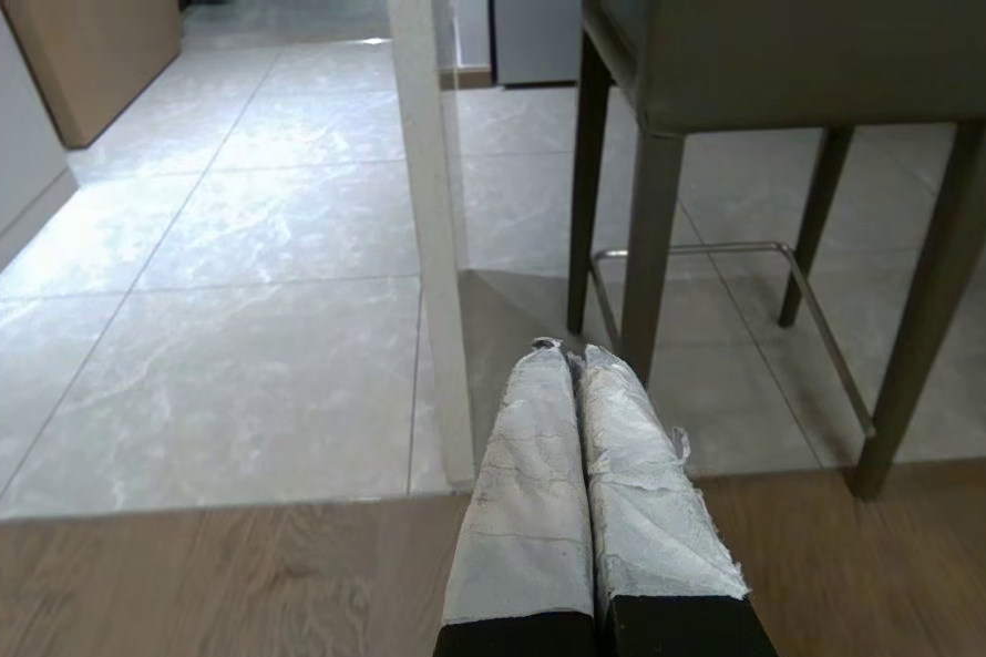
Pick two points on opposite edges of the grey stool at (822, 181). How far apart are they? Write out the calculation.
True size ≈ 55.8 cm
Edges: (580, 76), (979, 250)
Size in the image = √((979 − 580)² + (250 − 76)²) = 435 px
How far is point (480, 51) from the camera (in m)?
2.303
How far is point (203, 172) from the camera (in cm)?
191.2
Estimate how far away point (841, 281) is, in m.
1.431
